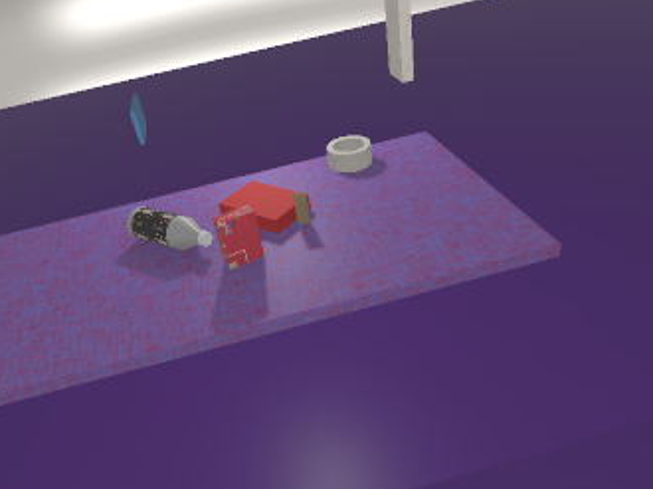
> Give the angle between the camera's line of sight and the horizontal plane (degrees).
35
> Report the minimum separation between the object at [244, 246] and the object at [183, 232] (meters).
0.05
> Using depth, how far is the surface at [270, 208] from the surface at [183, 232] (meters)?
0.19
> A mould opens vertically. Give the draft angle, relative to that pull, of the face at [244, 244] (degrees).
0
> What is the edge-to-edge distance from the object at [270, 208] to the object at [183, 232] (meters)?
0.09
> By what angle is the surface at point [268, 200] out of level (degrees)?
0
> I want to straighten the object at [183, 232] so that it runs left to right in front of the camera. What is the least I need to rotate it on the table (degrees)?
30
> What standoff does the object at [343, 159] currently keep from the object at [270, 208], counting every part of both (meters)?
0.16
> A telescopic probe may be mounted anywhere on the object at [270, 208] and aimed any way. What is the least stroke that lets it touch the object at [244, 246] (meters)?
0.06
